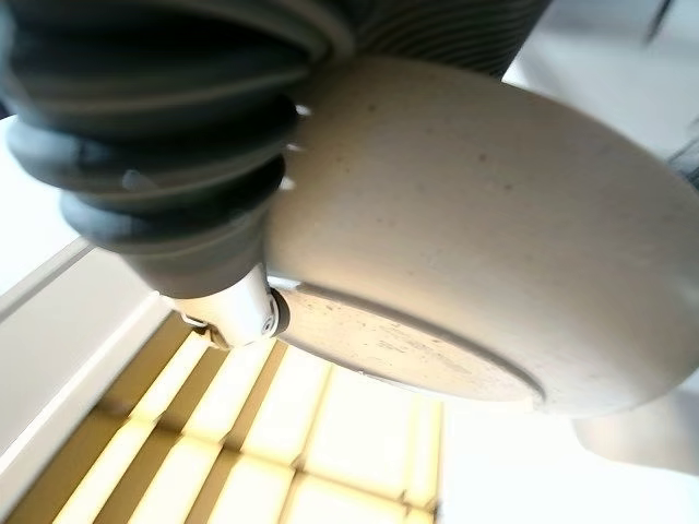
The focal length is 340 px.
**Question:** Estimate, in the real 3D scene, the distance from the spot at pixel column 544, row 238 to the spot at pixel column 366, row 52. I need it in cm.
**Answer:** roughly 5.0 cm

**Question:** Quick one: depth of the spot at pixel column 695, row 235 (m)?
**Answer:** That's 0.067 m.

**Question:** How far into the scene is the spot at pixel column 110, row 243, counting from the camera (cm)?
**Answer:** 6.5 cm.

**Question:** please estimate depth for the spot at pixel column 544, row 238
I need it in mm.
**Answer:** I'd estimate 71 mm.

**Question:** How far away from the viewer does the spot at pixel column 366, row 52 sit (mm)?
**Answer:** Approximately 62 mm.

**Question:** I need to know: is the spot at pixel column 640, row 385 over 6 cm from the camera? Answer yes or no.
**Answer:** Yes.

